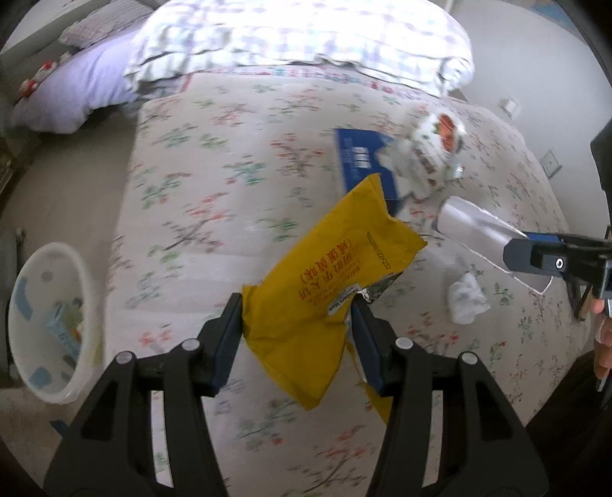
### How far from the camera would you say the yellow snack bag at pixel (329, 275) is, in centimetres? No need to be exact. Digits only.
11

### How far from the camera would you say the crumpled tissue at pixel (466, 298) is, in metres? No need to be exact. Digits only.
0.15

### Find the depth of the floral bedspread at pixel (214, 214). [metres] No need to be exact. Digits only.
0.19

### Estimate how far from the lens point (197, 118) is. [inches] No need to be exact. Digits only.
10

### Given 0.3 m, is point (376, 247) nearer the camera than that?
Yes

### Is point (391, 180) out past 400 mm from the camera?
No

